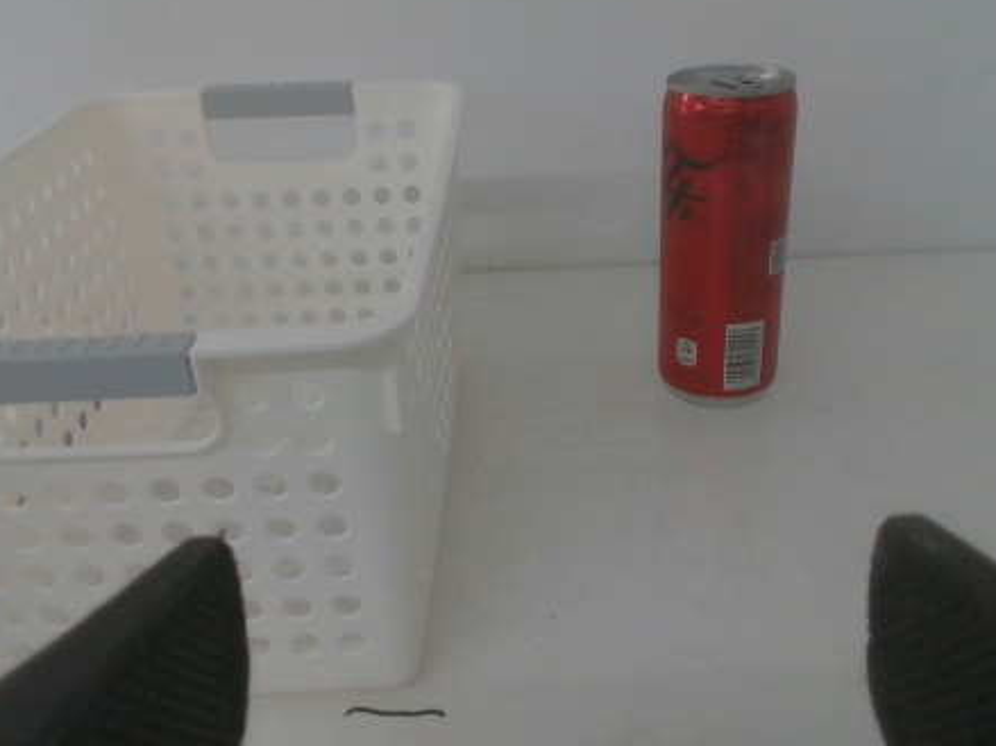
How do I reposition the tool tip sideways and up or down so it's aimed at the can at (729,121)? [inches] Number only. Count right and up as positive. [3, 0]
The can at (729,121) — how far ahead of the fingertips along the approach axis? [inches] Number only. 12
